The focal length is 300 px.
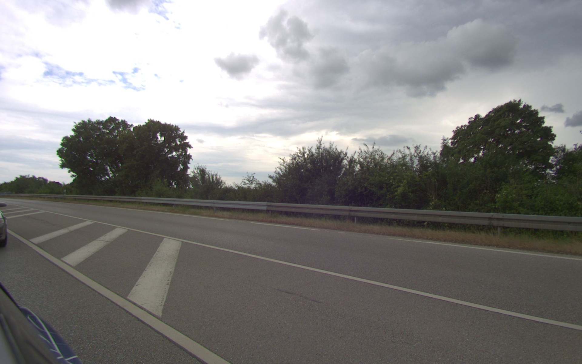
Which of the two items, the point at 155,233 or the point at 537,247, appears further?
the point at 155,233

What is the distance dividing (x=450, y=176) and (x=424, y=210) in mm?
1360

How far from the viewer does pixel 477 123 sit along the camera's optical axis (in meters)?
27.0

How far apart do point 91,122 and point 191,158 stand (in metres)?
14.5

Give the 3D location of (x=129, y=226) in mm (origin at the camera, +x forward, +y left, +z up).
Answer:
(11446, 5949, -1654)

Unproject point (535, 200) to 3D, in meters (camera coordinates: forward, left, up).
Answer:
(8.57, -7.05, -0.55)

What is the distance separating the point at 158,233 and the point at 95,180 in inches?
1231

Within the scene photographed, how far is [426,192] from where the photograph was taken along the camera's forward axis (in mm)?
10361

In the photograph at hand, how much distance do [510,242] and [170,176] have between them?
2934cm

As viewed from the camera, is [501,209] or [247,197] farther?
[247,197]

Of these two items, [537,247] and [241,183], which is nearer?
[537,247]

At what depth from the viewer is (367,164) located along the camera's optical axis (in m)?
12.8

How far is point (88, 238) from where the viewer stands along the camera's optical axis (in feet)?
28.5

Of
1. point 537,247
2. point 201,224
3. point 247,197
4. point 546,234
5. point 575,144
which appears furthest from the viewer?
point 575,144

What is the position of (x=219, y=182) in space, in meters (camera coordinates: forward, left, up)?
(19.47, 4.32, -0.07)

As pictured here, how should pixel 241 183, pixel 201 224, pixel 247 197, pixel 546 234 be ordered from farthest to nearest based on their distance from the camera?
pixel 241 183
pixel 247 197
pixel 201 224
pixel 546 234

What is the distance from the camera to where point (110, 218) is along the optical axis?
1453 centimetres

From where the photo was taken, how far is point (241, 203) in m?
13.9

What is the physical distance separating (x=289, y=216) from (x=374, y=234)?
5.51 meters

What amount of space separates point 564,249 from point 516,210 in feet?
8.23

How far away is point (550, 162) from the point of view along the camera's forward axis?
2305 centimetres

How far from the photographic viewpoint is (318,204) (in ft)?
43.3

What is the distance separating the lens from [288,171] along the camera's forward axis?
47.5ft
